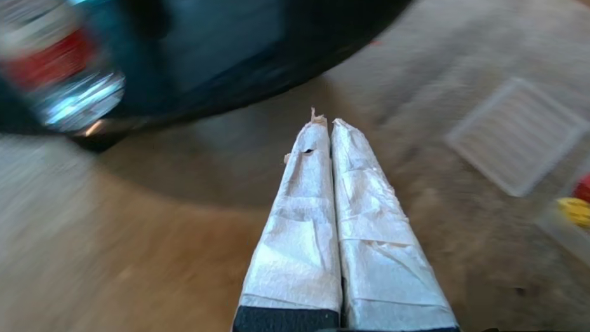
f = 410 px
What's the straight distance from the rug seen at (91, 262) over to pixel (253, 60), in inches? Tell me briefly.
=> Going straight from the rug seen at (91, 262) to pixel (253, 60) covers 22 inches.
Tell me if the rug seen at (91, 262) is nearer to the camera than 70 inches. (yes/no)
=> Yes.
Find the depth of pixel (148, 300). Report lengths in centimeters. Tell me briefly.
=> The depth of pixel (148, 300) is 73 centimeters.
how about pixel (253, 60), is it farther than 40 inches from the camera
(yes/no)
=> No.
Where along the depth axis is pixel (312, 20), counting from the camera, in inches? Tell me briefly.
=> Pixel (312, 20) has a depth from the camera of 17 inches.
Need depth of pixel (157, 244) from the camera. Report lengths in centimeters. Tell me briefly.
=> Looking through the camera, pixel (157, 244) is about 78 centimeters away.
